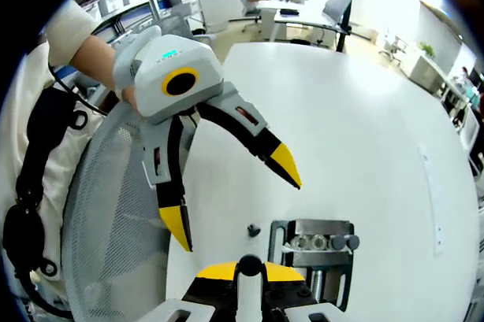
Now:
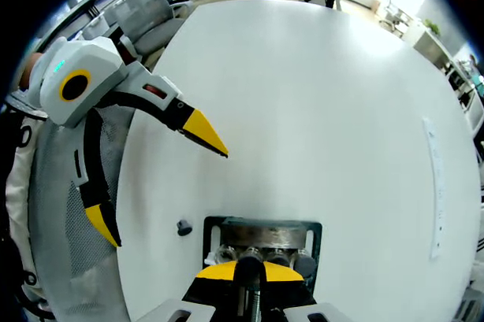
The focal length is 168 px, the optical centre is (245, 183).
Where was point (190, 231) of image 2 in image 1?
[258, 233]
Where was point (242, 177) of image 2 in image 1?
[298, 192]
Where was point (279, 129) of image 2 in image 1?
[320, 159]
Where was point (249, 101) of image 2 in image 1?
[298, 137]
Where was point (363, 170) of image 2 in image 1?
[376, 187]
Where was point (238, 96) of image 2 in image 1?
[289, 133]
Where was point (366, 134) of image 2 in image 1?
[377, 161]
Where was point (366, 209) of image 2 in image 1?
[381, 214]
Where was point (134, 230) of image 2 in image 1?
[197, 235]
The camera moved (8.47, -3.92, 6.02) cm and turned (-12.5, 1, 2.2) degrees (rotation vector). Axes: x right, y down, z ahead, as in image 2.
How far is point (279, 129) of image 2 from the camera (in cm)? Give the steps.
Same point in image 1: (320, 159)
Lens distortion: too large to triangulate
Depth ≈ 20.4 cm
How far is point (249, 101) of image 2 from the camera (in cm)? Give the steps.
Same point in image 1: (298, 137)
Lens distortion: too large to triangulate
Depth ≈ 21.3 cm
